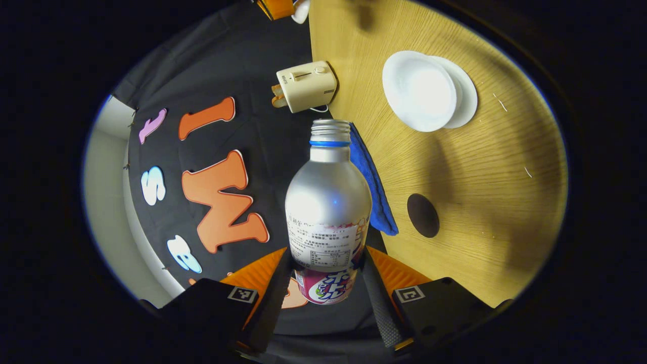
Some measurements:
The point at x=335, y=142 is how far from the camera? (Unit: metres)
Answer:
It's 0.094 metres away.
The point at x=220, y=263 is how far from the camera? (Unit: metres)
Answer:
It's 0.455 metres away.
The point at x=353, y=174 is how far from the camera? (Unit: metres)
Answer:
It's 0.100 metres away.
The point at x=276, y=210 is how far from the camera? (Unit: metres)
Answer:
It's 0.494 metres away.
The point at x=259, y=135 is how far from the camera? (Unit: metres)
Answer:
It's 0.547 metres away.
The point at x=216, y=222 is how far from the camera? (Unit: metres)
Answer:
It's 0.475 metres away.
